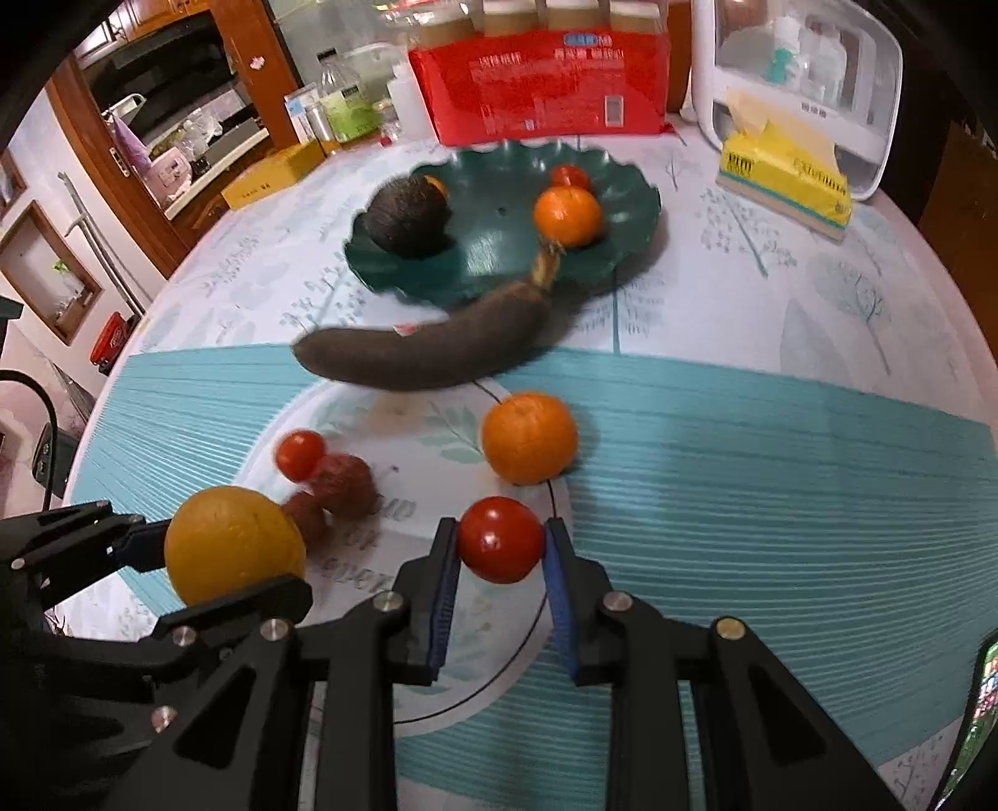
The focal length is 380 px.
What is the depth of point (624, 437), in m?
0.172
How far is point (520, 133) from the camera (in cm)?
34.9
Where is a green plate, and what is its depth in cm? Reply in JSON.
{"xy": [493, 189], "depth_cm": 28.5}
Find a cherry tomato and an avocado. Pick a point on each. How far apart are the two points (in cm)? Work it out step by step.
Cherry tomato: pixel (500, 539), depth ≈ 10.2 cm
Avocado: pixel (406, 215), depth ≈ 21.6 cm
Gap in the image plane ≈ 18.0 cm
Depth gap = 21.6 − 10.2 = 11.4 cm
Straight-line distance = √(gap in the image plane² + depth gap²) = √(18.0² + 11.4²) = 21.3 cm
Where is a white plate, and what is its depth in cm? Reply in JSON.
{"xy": [417, 440], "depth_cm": 18.9}
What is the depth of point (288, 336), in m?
0.251
